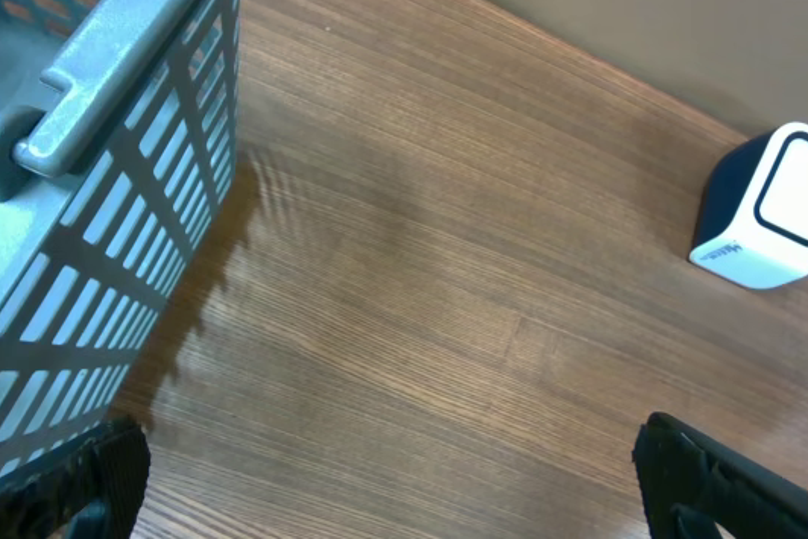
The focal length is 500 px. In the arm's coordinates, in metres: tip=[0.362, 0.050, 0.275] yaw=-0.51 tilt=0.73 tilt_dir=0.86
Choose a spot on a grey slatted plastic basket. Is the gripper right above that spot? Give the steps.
Grey slatted plastic basket: pixel (122, 69)
Spot straight below the gripper: (322, 405)
Offset right in the picture ~ -0.063 m
Offset up in the picture ~ 0.082 m
Picture right, in the arm's axes = (cos(yaw), sin(yaw)) = (cos(-0.51), sin(-0.51)) = (0.873, -0.488)
Picture up, in the arm's axes = (-sin(yaw), cos(yaw)) = (0.488, 0.873)
Move = offset right * picture right + offset up * picture up = -0.063 * (0.873, -0.488) + 0.082 * (0.488, 0.873) = (-0.015, 0.102) m
Target = tip + move = (0.362, 0.050) + (-0.015, 0.102) = (0.347, 0.152) m
Distance to move = sqrt((-0.015)**2 + 0.102**2) = 0.103 m
Lined up (within 0.02 m)? 0.103 >= 0.02, so no
